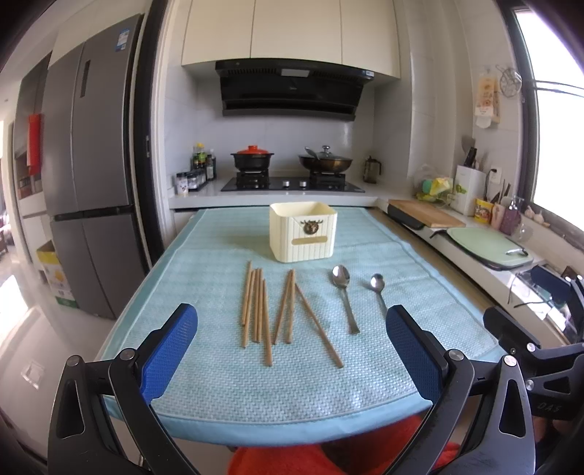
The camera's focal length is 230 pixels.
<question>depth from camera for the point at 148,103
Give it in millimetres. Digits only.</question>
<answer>696</answer>
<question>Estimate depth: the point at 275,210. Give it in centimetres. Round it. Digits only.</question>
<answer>64</answer>
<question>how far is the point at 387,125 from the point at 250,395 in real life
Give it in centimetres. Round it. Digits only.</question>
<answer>156</answer>
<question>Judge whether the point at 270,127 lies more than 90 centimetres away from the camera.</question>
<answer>Yes.</answer>
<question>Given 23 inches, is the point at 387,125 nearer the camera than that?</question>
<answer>No.</answer>
